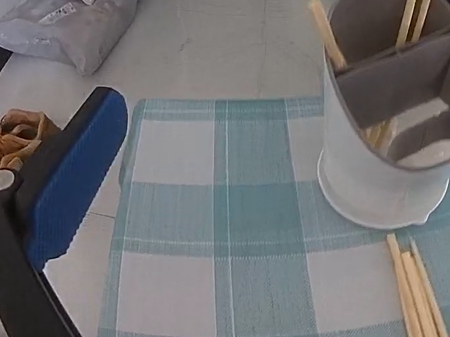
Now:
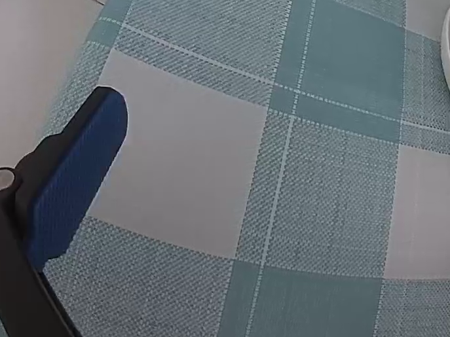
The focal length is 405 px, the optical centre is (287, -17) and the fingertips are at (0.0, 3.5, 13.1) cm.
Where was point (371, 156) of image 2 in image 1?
[287, 265]
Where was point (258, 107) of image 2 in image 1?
[208, 259]
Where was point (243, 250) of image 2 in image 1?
[220, 333]
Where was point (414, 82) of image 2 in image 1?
[309, 212]
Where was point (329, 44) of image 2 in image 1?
[243, 211]
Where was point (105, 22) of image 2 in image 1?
[116, 239]
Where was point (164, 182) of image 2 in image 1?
[167, 308]
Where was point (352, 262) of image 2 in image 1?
[292, 327]
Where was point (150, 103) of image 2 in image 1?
[149, 272]
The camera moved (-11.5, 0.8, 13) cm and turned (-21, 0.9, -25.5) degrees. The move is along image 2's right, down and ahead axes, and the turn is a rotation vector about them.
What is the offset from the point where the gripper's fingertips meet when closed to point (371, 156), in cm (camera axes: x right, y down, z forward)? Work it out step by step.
Match in image 1: (287, 265)
Lens distortion: too large to triangulate
Depth by eye ≈ 18.0 cm
Right of the camera ≈ 4.1 cm
Down from the camera ≈ 8.3 cm
From the fingertips = (right, down, depth) - fingertips = (4.1, 8.3, 18.0) - (0.0, 3.5, 13.1) = (4.1, 4.8, 4.9) cm
Would the fingertips close on that exact spot? no
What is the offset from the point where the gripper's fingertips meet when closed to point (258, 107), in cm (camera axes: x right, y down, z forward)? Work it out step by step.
Match in image 1: (208, 259)
Lens distortion: too large to triangulate
Depth by eye ≈ 17.4 cm
Right of the camera ≈ -1.3 cm
Down from the camera ≈ 5.5 cm
From the fingertips = (right, down, depth) - fingertips = (-1.3, 5.5, 17.4) - (0.0, 3.5, 13.1) = (-1.3, 2.0, 4.3) cm
Would the fingertips close on that exact spot? no
